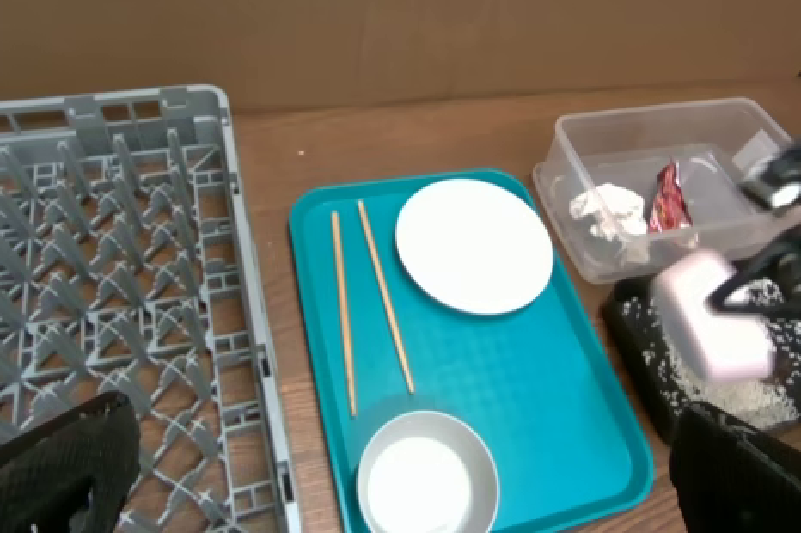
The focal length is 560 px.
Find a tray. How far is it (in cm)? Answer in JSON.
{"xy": [511, 370], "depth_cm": 58.3}
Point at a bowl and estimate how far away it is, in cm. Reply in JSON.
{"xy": [427, 478], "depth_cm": 50.3}
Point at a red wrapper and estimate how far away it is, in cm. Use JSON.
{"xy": [671, 198], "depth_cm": 71.8}
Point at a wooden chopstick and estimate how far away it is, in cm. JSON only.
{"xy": [392, 318], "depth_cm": 59.6}
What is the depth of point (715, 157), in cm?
81.1
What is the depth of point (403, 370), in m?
0.565
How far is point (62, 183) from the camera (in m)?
0.592
